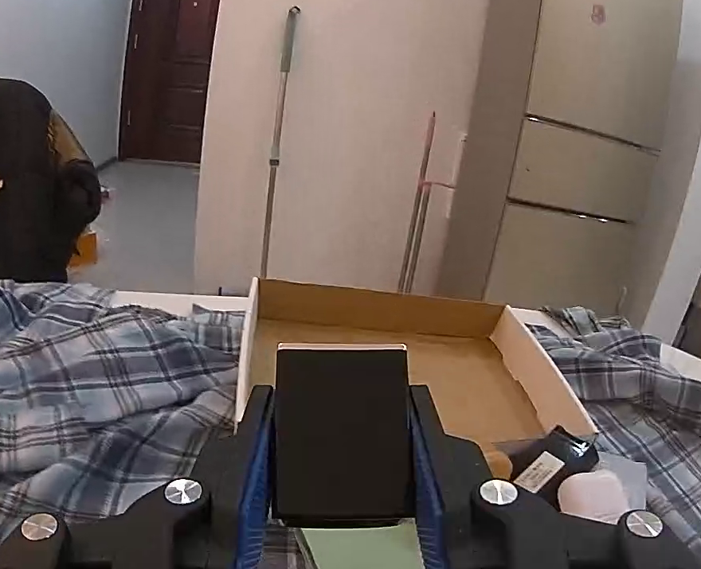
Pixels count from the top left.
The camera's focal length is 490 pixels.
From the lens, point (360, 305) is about 0.43m away.
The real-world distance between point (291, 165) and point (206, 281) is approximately 0.56m.
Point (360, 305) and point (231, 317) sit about 0.12m from each other.
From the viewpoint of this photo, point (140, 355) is 0.33m away.
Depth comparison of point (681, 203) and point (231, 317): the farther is point (681, 203).
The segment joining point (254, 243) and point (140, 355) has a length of 1.50m.
